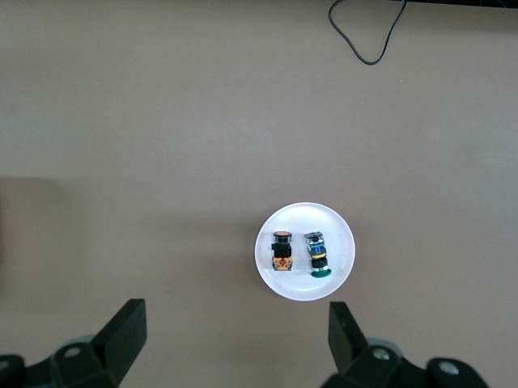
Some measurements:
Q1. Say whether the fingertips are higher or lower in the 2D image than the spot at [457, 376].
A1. higher

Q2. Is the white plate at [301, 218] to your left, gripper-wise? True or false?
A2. false

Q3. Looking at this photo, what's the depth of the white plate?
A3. 58.6 cm

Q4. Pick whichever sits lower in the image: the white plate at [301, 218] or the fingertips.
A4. the fingertips

